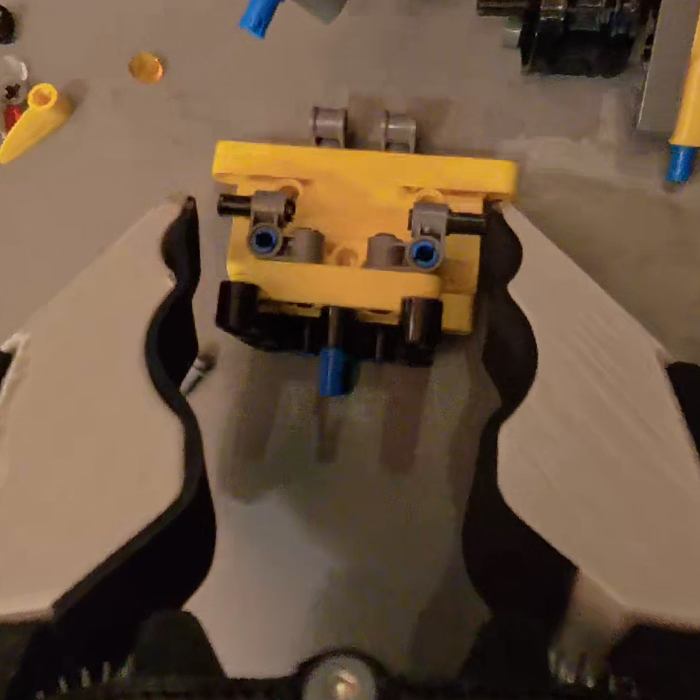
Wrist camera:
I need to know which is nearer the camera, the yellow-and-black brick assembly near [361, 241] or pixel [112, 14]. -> the yellow-and-black brick assembly near [361, 241]
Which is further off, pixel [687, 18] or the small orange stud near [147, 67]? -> the small orange stud near [147, 67]
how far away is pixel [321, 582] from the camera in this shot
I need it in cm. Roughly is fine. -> roughly 15 cm
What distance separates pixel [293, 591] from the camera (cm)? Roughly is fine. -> roughly 15 cm
